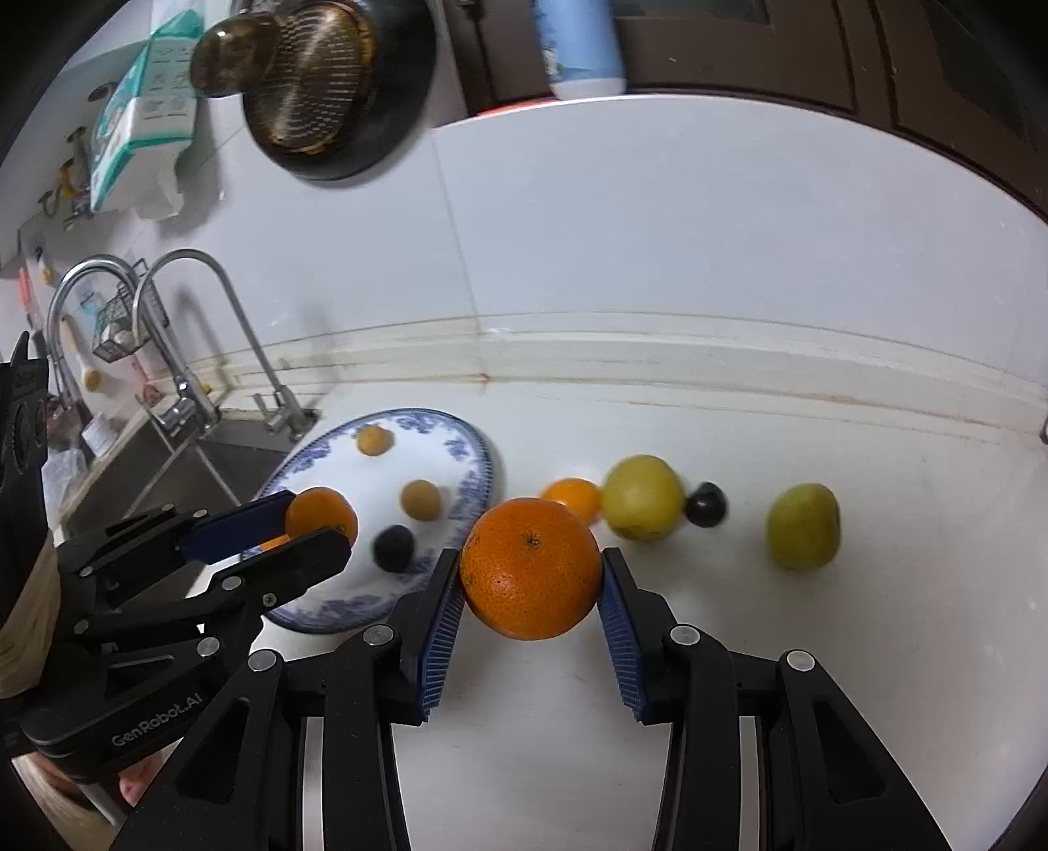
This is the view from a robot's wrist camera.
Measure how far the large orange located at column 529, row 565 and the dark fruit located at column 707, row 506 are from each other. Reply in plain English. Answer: Around 6.1 in, point to point.
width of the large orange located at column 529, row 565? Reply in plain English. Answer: Somewhere near 1.6 in.
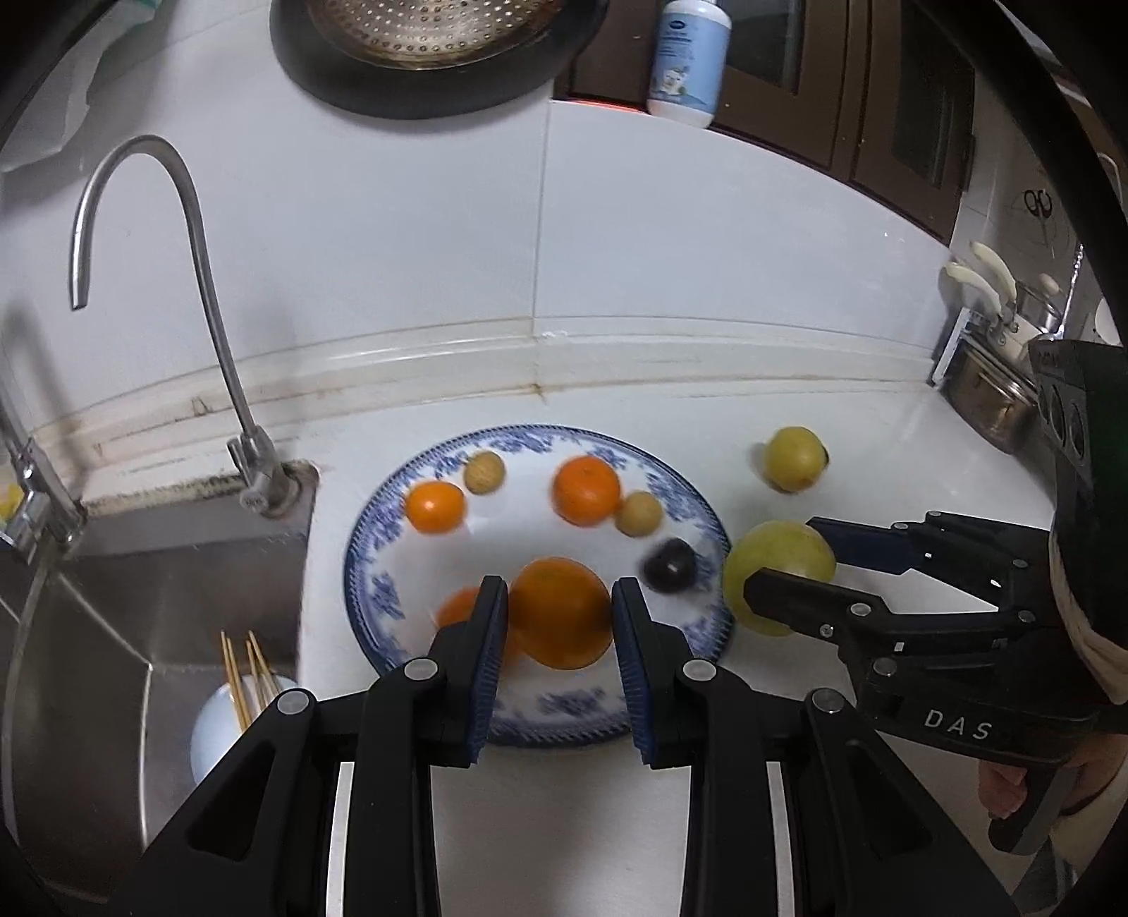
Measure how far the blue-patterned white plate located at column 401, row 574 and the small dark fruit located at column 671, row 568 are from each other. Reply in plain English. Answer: Around 5.6 in, point to point.
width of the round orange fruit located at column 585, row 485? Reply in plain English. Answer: Somewhere near 1.6 in.
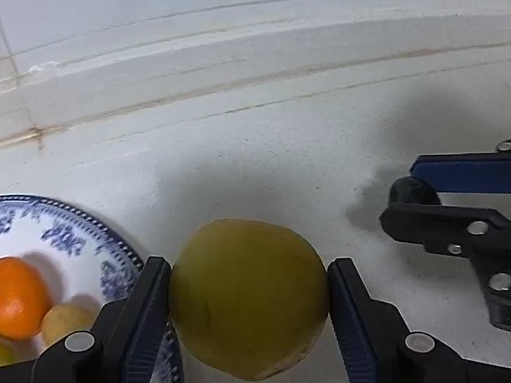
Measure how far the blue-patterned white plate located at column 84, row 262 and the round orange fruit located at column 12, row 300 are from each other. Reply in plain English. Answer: Around 1.9 in, point to point.
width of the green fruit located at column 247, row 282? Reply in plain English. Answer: Somewhere near 1.8 in.
